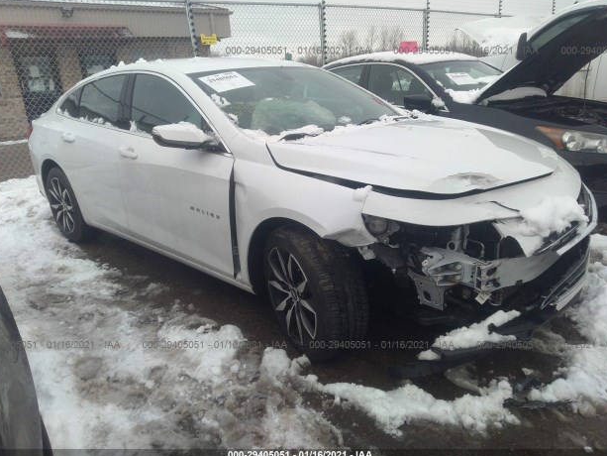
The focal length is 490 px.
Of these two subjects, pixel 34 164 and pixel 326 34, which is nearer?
pixel 34 164

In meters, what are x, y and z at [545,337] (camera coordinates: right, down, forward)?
(1.40, 0.63, 2.82)

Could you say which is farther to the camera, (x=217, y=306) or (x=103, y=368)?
(x=217, y=306)

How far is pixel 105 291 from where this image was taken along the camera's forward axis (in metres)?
3.69

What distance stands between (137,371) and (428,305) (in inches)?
64.0

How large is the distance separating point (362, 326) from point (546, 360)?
103 cm

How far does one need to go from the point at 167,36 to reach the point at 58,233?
10.1m

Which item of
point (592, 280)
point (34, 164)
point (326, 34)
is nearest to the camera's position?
point (592, 280)

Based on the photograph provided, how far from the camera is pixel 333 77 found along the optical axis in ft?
12.8

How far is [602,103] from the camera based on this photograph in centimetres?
514

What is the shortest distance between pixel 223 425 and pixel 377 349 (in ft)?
3.27

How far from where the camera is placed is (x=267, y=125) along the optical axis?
2.96 meters

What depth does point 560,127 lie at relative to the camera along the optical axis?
13.2ft

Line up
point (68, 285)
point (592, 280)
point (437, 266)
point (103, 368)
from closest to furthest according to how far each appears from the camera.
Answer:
1. point (437, 266)
2. point (103, 368)
3. point (592, 280)
4. point (68, 285)

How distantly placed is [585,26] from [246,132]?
315cm

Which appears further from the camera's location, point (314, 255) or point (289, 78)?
point (289, 78)

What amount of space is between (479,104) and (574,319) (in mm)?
2406

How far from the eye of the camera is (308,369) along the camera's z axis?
8.75 feet

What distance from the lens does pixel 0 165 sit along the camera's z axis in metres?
9.32

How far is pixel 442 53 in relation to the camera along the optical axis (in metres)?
5.95

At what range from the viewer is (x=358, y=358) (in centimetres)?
276

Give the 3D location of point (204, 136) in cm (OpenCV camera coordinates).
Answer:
(-58, -54, 285)

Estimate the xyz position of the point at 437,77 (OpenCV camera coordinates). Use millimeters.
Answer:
(1466, -1645, 5320)
